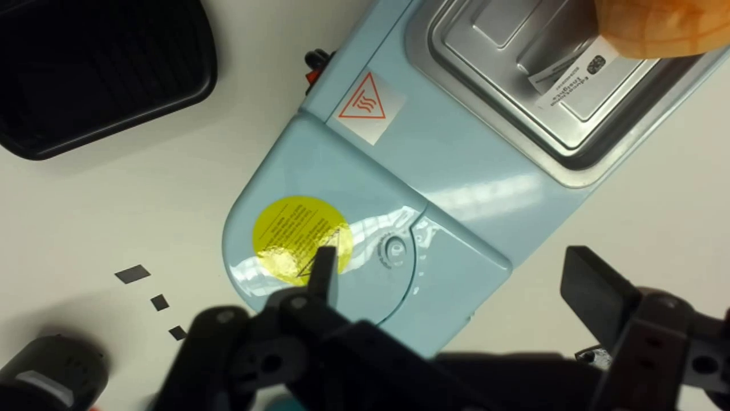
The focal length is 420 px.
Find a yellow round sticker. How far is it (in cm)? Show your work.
Location: (300, 224)
Endpoints: (255, 253), (347, 224)
Apparent size = sqrt((347 - 255)^2 + (253 - 224)^2) = 96 px
Real size: about 6.3 cm
Depth = focal length * real size / apparent size = 420 * 6.3 / 96 = 27.6 cm
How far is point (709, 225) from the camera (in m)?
0.500
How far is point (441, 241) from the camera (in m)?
0.267
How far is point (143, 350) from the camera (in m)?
0.553
